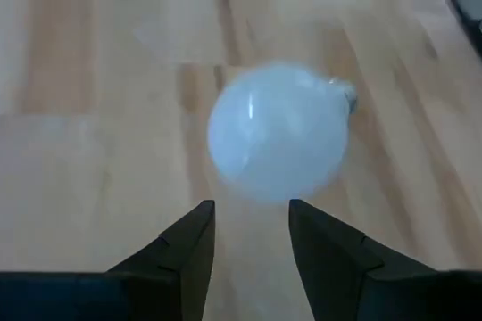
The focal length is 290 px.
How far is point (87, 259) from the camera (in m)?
0.118
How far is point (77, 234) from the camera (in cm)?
12.0
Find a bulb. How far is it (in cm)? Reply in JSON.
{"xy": [278, 125], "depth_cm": 17.3}
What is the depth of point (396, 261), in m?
0.061
